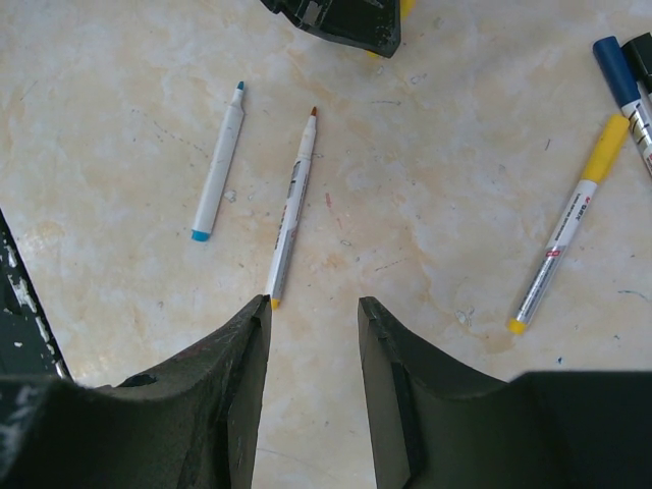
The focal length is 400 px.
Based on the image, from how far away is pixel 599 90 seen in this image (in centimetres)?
24.3

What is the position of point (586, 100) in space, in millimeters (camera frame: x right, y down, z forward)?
(161, -91, 244)

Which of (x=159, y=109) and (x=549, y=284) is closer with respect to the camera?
(x=549, y=284)

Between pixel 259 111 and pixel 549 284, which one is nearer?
pixel 549 284

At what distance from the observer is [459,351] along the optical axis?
0.249 meters

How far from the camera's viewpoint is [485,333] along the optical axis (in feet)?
0.811

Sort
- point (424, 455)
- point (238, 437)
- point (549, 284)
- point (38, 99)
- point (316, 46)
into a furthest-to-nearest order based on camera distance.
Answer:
1. point (38, 99)
2. point (316, 46)
3. point (549, 284)
4. point (238, 437)
5. point (424, 455)

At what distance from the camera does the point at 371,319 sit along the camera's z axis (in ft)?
0.381

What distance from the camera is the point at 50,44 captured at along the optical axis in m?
0.296

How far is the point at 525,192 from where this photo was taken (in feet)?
0.810

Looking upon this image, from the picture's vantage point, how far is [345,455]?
0.842ft

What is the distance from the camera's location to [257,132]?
0.891 ft

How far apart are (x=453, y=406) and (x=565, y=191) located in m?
0.245

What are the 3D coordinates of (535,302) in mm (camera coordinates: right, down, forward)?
(124, 32, 235)

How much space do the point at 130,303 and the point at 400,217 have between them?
0.644 ft

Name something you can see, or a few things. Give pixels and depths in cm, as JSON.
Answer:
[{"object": "orange-tipped pen", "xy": [292, 209], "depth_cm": 25.7}, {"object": "blue-tipped pen", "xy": [219, 164], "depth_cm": 26.5}]

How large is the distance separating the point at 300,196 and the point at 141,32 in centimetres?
17.3

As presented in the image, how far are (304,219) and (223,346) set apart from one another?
17.7 cm
